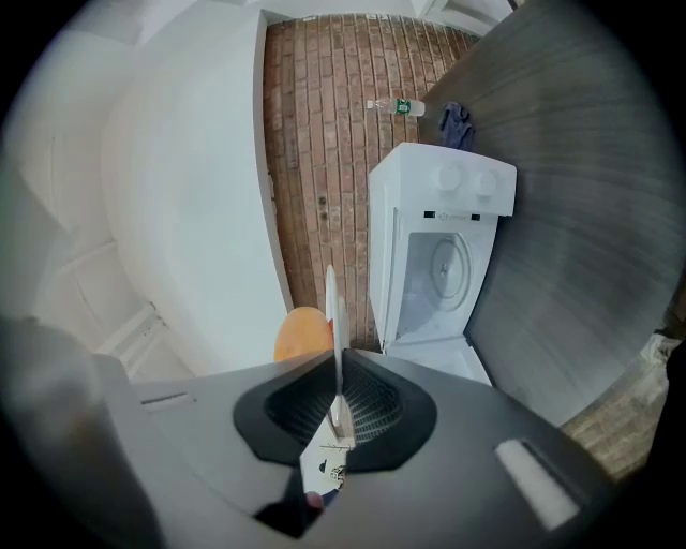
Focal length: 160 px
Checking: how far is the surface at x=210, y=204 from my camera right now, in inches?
22.5 inches.
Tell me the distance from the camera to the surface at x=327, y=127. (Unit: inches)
21.6 inches.
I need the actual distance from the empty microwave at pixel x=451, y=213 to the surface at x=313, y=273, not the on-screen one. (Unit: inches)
28.1 inches.
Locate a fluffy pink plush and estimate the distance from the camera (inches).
Not in this picture.
